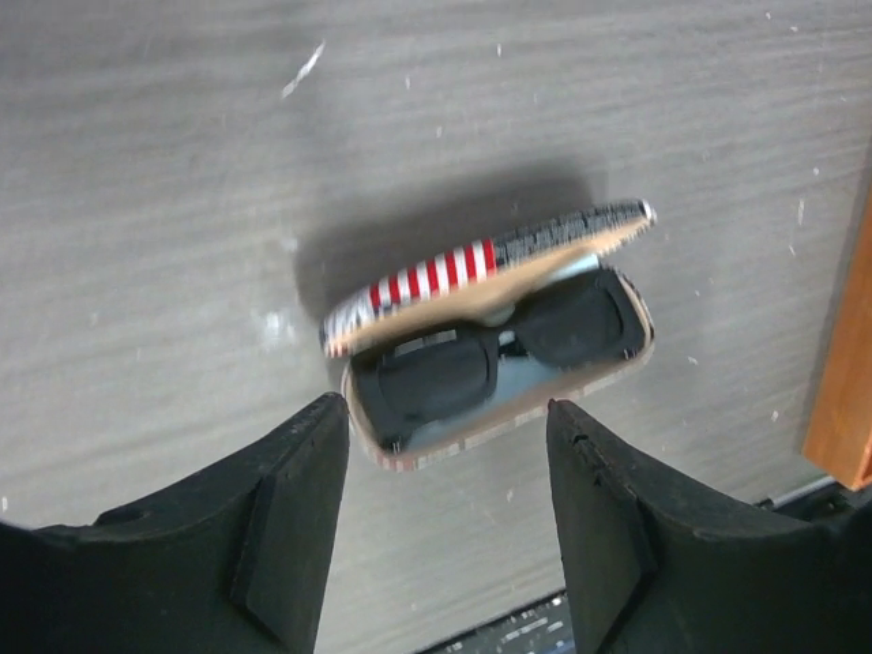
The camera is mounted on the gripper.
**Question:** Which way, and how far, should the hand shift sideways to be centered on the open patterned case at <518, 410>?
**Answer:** Roughly 3.3 cm right.

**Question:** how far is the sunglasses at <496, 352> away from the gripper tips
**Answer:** 13.5 cm from the fingertips.

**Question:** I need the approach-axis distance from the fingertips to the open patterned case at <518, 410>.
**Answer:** 7.0 cm ahead.

